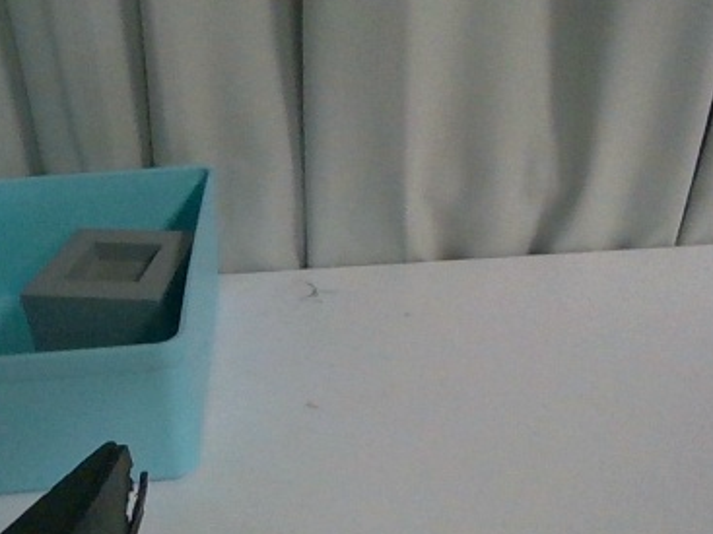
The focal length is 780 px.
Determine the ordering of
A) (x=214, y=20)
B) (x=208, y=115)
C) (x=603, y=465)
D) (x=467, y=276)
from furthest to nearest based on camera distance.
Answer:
(x=467, y=276) > (x=208, y=115) > (x=214, y=20) > (x=603, y=465)

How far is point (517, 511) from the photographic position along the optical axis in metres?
0.433

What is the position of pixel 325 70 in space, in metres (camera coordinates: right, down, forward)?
(-0.022, -0.141, 0.558)

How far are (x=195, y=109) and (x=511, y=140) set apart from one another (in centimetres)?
24.5

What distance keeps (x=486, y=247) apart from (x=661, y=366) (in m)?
0.185

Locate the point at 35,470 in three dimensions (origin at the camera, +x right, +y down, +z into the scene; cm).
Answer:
(-18.3, 11.6, 43.7)

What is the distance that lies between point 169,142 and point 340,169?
132mm

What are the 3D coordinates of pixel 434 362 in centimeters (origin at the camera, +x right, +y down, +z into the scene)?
(5.5, 6.8, 55.0)

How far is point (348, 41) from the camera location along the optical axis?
1.788 feet

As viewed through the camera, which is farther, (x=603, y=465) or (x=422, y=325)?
(x=422, y=325)

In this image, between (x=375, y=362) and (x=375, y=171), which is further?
(x=375, y=171)

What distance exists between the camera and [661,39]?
22.13 inches

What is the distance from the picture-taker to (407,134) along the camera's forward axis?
0.590 metres

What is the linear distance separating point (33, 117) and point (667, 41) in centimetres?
46.8

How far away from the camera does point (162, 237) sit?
21.06 inches

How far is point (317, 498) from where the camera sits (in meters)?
0.444

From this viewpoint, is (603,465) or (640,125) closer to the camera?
(603,465)

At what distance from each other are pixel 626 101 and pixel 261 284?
0.321m

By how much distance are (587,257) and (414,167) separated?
179 millimetres

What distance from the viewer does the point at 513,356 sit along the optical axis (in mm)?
552

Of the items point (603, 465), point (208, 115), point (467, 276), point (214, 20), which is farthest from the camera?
point (467, 276)

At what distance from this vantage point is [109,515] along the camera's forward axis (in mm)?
91

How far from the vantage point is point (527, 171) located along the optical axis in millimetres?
634
